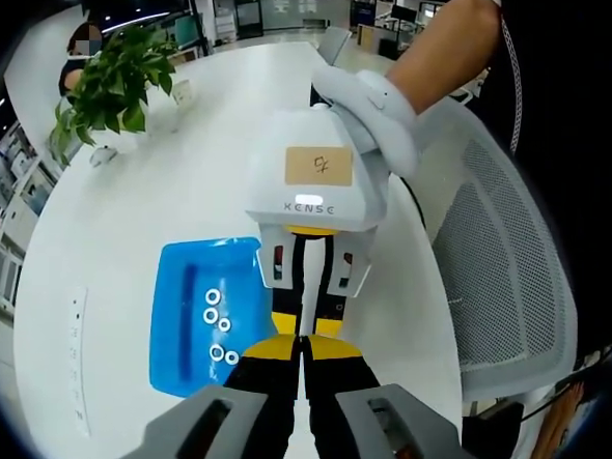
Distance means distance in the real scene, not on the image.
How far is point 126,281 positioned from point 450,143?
55.6 centimetres

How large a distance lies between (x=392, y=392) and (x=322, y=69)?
0.120 m

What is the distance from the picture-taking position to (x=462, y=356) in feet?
0.735

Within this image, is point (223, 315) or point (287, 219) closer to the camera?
point (287, 219)

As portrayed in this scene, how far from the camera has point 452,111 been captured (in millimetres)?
257

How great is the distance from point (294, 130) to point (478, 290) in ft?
1.055

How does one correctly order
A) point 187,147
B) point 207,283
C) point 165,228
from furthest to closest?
1. point 187,147
2. point 165,228
3. point 207,283

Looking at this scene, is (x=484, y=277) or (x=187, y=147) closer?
(x=484, y=277)

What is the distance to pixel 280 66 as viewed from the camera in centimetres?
71.4

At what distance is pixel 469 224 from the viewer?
26.4cm

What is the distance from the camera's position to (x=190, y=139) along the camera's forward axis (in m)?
0.427

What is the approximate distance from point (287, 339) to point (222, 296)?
164 mm

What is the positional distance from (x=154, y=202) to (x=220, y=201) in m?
0.141

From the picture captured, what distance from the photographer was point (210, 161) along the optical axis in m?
0.376

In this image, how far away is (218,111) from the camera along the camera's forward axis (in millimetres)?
496

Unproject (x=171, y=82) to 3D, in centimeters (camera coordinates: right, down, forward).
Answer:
(-34.4, -38.8, 39.4)

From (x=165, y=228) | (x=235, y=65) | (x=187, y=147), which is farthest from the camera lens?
(x=235, y=65)

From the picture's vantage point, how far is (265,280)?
0.542ft

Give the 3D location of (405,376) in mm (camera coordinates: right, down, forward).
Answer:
(113, 164, 187)

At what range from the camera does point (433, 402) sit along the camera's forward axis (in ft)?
0.535

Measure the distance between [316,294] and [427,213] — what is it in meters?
0.244

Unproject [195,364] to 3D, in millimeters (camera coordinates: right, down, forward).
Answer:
(-125, 153, 192)

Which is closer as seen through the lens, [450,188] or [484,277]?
[484,277]
